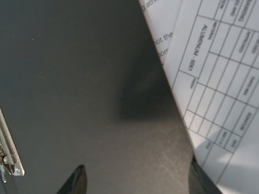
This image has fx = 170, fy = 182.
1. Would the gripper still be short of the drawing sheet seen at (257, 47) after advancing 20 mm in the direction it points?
no
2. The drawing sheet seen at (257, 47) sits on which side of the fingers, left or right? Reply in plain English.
Relative to my fingers, the drawing sheet seen at (257, 47) is on my right.
